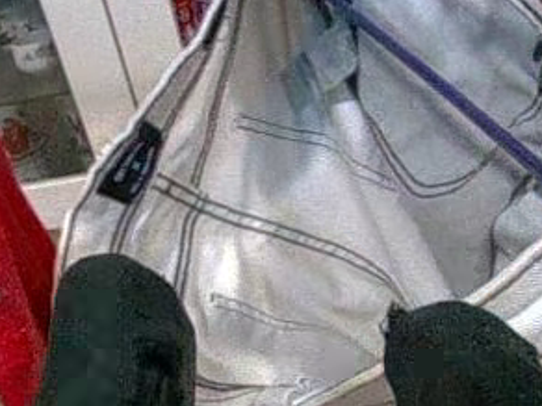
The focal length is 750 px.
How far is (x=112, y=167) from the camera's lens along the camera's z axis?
0.307 m

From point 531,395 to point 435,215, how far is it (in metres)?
0.264

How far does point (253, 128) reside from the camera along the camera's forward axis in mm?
352

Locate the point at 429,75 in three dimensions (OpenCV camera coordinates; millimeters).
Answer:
(66, -53, 321)

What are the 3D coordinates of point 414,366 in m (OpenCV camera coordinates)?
(0.018, 0.020, 0.092)

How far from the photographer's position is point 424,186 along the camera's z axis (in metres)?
0.338

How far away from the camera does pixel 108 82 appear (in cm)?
77.0

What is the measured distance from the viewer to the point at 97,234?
0.313 m

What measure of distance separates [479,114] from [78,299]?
0.251m

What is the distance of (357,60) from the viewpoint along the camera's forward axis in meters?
0.356

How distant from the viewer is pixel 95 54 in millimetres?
757

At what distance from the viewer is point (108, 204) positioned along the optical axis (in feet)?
1.022

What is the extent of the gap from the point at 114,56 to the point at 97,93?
0.145 ft

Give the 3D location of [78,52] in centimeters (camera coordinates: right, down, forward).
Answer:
(-19.4, -15.1, 75.6)

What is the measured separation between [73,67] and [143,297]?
2.364 ft

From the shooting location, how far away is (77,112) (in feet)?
2.947

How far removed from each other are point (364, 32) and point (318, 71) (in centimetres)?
2.9
